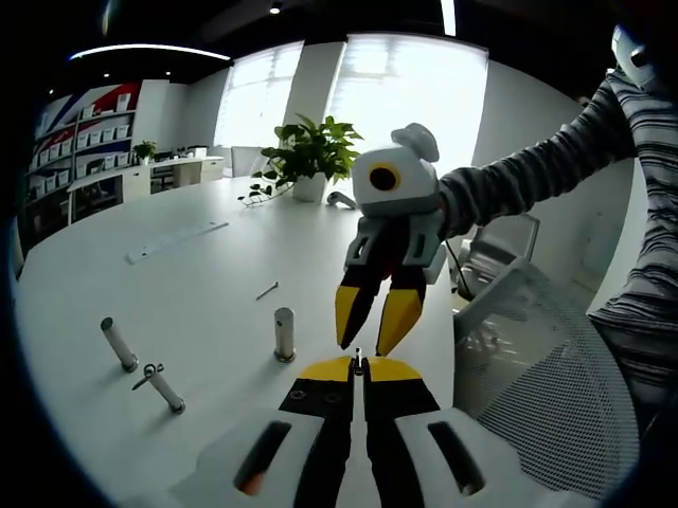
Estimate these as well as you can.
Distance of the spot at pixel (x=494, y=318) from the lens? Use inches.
About 11.7 inches.
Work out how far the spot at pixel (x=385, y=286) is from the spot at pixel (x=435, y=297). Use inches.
About 4.1 inches.
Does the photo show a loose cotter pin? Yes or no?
Yes.
